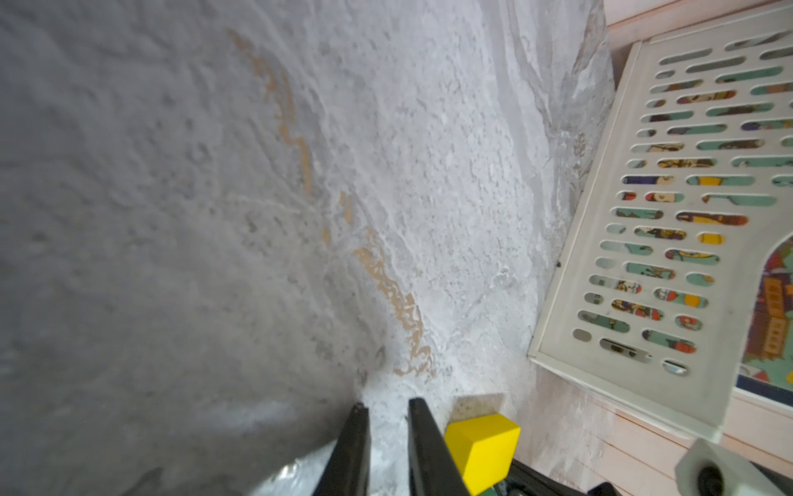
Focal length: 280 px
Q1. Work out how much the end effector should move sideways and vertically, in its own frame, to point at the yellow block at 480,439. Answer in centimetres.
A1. Go 4.4 centimetres to the right and 4.7 centimetres down.

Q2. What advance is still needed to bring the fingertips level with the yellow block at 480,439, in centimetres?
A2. Around 1.9 centimetres forward.

